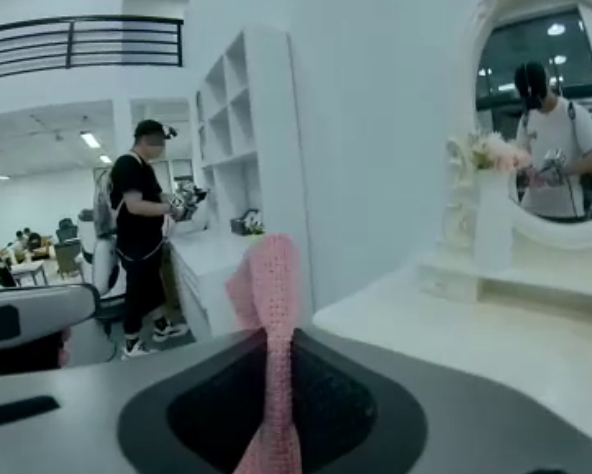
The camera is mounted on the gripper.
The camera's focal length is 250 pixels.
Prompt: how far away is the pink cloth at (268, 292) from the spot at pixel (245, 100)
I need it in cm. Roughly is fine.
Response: 130 centimetres.

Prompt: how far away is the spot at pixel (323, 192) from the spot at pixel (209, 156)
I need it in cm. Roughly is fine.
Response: 97 centimetres.

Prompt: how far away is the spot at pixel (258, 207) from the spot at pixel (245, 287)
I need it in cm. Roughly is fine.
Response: 165 centimetres.

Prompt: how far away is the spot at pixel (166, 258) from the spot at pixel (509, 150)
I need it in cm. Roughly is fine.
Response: 228 centimetres.

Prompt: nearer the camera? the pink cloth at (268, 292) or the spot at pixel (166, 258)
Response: The pink cloth at (268, 292).

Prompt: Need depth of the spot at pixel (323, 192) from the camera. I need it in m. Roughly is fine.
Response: 1.14 metres.

